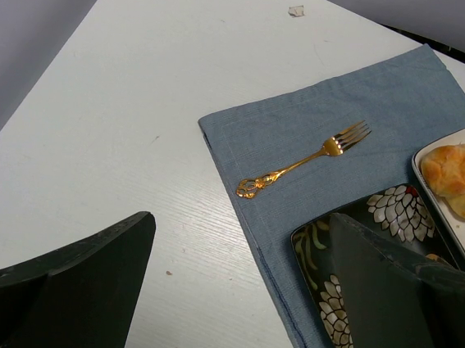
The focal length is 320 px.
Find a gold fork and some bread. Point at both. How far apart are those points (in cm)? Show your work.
Gold fork: pixel (339, 143), depth ≈ 44.9 cm
Bread: pixel (449, 169), depth ≈ 40.5 cm
Gap across the image ≈ 13.4 cm
Depth gap = 44.9 − 40.5 = 4.4 cm
Straight-line distance = √(gap across the image² + depth gap²) = √(13.4² + 4.4²) = 14.1 cm
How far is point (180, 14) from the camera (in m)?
0.476
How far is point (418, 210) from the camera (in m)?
0.419
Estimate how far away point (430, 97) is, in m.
0.503
